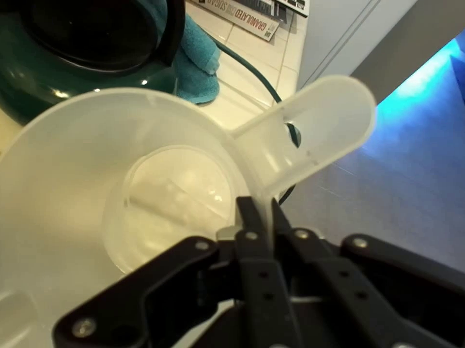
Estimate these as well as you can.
<question>To carry something from the green kettle over to the handle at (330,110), which direction in the camera image does the arm travel, right or left?</question>
<answer>right</answer>
<question>If the two objects switched spots, which would shift right in the camera's view, the green kettle or the handle?</question>
<answer>the green kettle</answer>
<question>If a radar at the camera scanned the scene, which of the handle or the green kettle would give the longer echo delay?</question>
<answer>the green kettle</answer>
